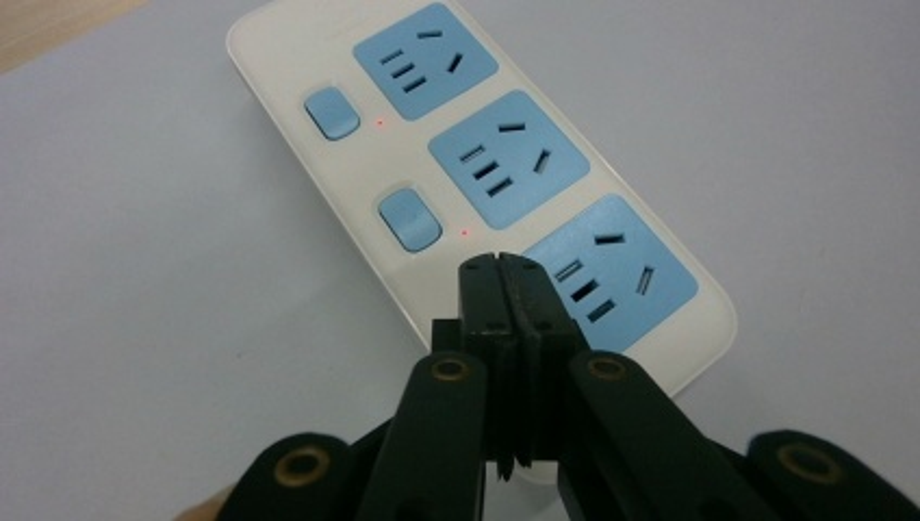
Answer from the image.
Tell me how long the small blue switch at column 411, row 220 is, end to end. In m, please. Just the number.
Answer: 0.018
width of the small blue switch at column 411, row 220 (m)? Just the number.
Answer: 0.011
